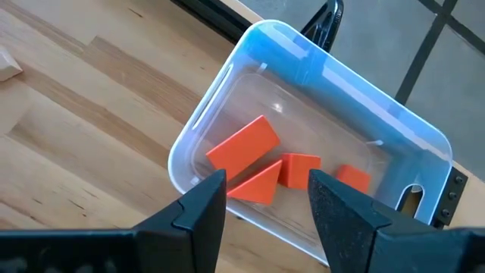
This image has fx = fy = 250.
Input: how far to the tan block at (10, 69) from the fingertips
Output: ~10 inches
Input: Looking down the gripper's axis, how far ahead of the tips is the orange block at (231, 156)?
Output: ~4 inches
Input: How far does the orange block at (231, 156) sit to either side of the jaws?
Output: left: 1 inch
